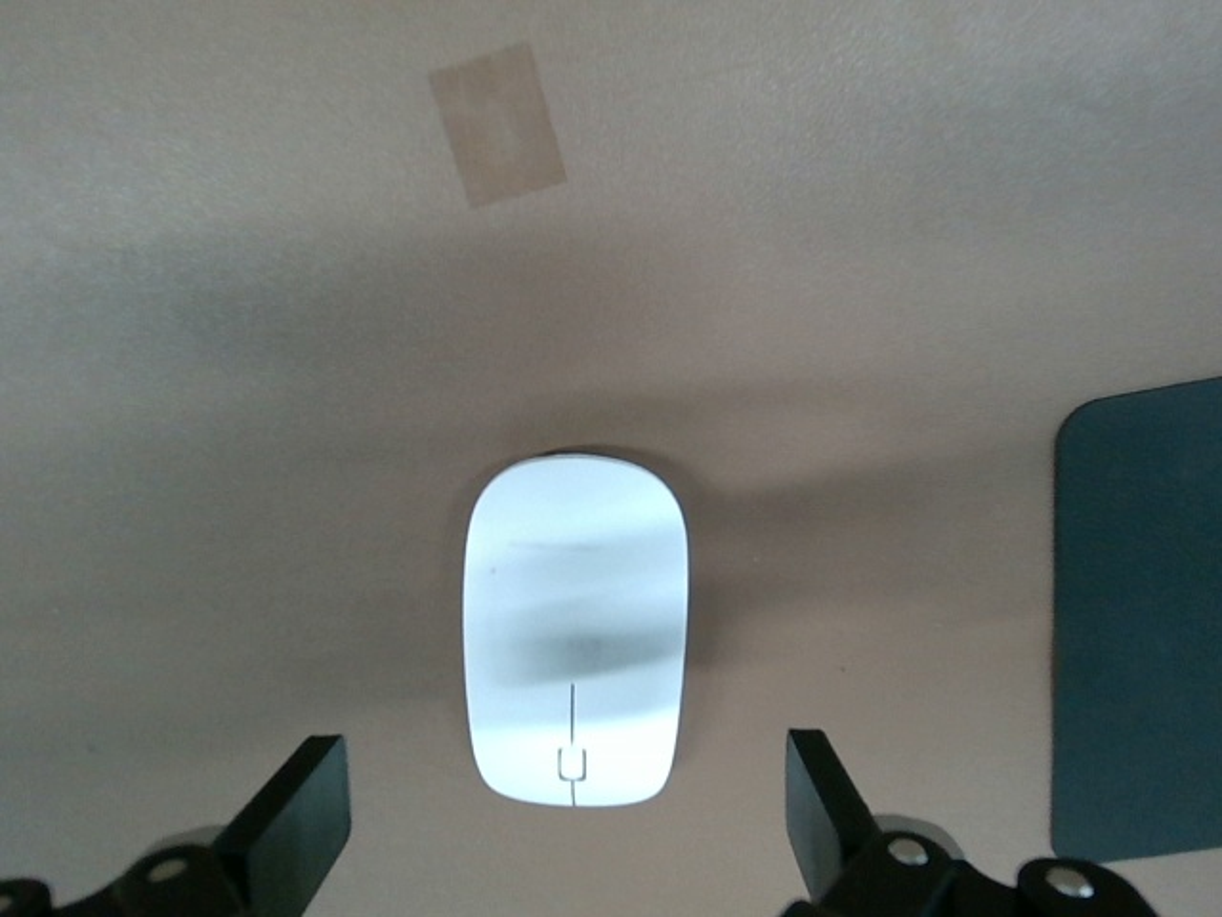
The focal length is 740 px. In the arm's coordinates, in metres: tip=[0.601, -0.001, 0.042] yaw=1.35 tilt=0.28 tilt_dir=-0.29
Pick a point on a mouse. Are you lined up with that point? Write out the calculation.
Mouse: pixel (575, 564)
Where the gripper would land: (580, 654)
Offset right in the image ≈ -0.001 m
Offset up in the image ≈ 0.025 m
Image right, in the arm's axes = (cos(yaw), sin(yaw)) = (cos(1.35), sin(1.35)) = (0.219, 0.976)
Image up, in the arm's axes = (-sin(yaw), cos(yaw)) = (-0.976, 0.219)
Move = offset right · image right + offset up · image up = -0.001 · (0.219, 0.976) + 0.025 · (-0.976, 0.219) = (-0.025, 0.004) m
New position = tip + move = (0.601, -0.001) + (-0.025, 0.004) = (0.576, 0.003) m
Distance to move = √((-0.025)² + 0.004²) = 0.025 m
Lined up (within 0.02 m)? 0.025 ≥ 0.02, so no
